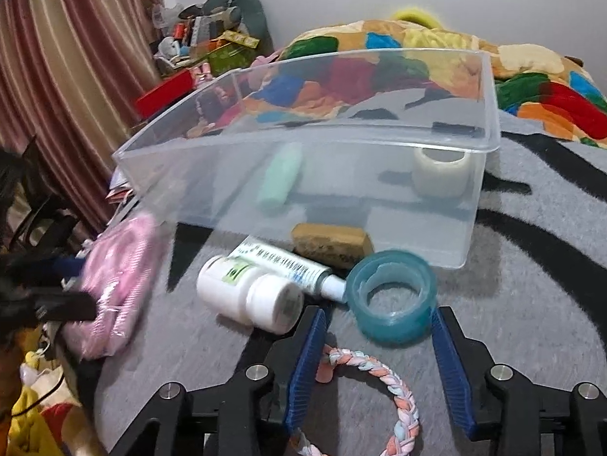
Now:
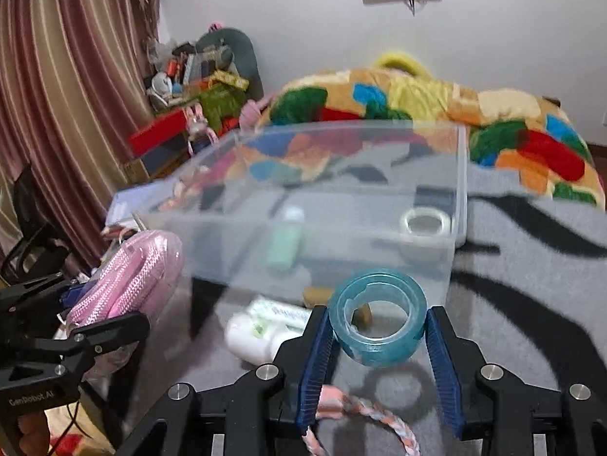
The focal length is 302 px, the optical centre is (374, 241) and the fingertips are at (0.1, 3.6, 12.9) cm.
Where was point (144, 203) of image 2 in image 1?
[135, 141]
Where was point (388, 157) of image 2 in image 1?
[403, 101]
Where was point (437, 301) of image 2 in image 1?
[459, 245]
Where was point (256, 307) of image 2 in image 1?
[239, 250]
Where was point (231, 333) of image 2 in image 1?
[203, 279]
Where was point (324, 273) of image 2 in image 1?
[322, 208]
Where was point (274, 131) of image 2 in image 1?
[282, 79]
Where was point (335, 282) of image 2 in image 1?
[335, 217]
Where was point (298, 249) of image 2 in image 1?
[295, 181]
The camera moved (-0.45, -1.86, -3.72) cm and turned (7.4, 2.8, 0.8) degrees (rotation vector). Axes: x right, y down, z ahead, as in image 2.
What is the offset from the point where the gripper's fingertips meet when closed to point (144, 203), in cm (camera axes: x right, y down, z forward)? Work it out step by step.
In image 1: (135, 141)
Lens distortion: too large to triangulate
Depth ~ 20.5 cm
Right of the camera ~ -20.0 cm
Down from the camera ~ -3.4 cm
From the fingertips = (right, down, depth) - fingertips = (-20.0, -3.4, 20.5) - (0.1, 3.6, 12.9) = (-20.1, -7.0, 7.6) cm
Between the fingers? no
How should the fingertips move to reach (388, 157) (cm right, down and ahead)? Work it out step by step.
In image 1: (403, 101)
Lens distortion: too large to triangulate
Depth ~ 28.5 cm
Right of the camera ~ 1.4 cm
Down from the camera ~ -8.2 cm
From the fingertips = (right, down, depth) - fingertips = (1.4, -8.2, 28.5) - (0.1, 3.6, 12.9) = (1.3, -11.8, 15.6) cm
Between the fingers? no
